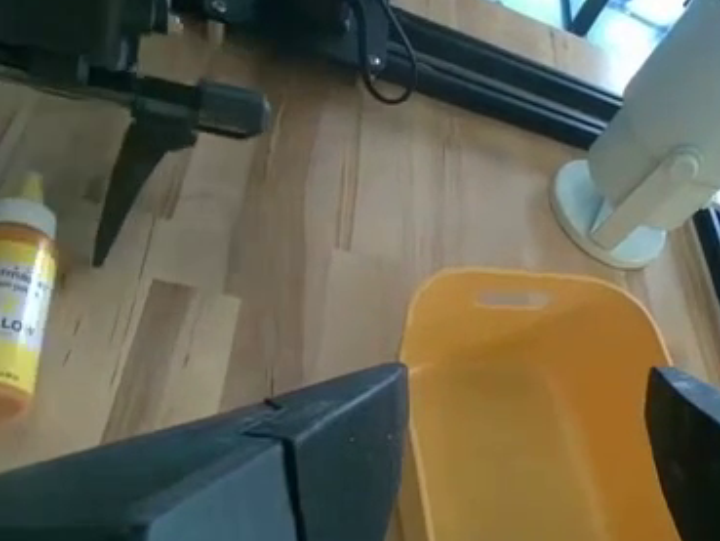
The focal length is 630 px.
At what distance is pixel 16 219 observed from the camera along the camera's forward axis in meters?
0.31

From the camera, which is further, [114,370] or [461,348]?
[461,348]

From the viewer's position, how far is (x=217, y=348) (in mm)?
331

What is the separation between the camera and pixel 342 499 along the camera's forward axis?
7.2 centimetres

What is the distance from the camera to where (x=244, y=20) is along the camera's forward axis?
449mm

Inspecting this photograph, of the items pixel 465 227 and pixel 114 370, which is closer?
pixel 114 370

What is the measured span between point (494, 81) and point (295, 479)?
0.51m

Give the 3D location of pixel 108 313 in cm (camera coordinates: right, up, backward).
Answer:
(-11.7, -2.1, -32.5)

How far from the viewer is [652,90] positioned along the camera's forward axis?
0.38 m

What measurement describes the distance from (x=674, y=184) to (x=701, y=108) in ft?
0.17

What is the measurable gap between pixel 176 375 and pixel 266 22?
10.30 inches

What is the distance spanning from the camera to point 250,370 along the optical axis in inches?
12.94

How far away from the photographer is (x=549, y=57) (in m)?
0.59

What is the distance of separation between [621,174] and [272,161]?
0.23 meters

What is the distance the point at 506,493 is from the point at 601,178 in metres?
0.23

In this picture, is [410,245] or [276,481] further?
[410,245]

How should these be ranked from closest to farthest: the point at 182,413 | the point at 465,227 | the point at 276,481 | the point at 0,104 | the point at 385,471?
1. the point at 276,481
2. the point at 385,471
3. the point at 182,413
4. the point at 0,104
5. the point at 465,227

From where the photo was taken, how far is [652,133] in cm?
38.1

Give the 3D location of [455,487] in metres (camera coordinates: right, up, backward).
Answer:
(0.049, -0.111, -0.319)

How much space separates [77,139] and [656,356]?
1.103ft

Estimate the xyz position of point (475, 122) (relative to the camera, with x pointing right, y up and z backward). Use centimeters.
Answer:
(9.3, 12.0, -50.2)

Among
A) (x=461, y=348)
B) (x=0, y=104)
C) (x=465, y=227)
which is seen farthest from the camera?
(x=465, y=227)

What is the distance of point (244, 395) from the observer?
32.0cm
